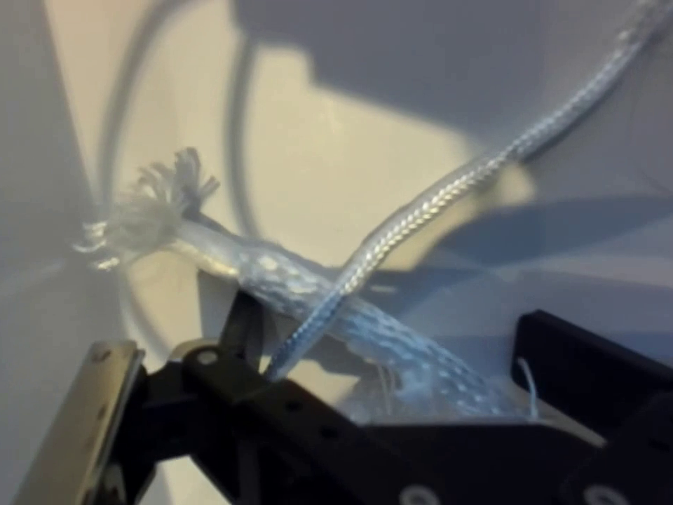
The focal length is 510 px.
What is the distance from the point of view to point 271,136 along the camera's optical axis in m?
0.150

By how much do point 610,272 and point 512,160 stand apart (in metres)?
0.040

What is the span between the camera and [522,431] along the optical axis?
9.6cm

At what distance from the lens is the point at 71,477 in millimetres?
77

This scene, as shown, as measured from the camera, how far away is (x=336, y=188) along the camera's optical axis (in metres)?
0.150

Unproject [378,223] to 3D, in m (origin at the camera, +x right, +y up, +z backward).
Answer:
(0.012, 0.008, -0.150)

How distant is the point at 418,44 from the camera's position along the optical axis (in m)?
0.133

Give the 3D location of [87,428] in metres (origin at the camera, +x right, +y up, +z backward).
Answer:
(-0.044, -0.031, -0.088)

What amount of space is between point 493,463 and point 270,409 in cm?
3.9

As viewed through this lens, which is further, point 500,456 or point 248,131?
point 248,131

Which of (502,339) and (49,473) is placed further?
(502,339)

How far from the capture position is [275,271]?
0.509 ft

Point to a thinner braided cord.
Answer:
(426, 204)

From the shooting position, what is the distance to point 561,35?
0.412 ft

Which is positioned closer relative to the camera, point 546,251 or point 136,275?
point 546,251

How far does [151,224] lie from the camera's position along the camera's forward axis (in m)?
0.166

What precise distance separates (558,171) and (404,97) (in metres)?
0.044

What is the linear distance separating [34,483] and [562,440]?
8.8 centimetres

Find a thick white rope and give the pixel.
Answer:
(408, 345)
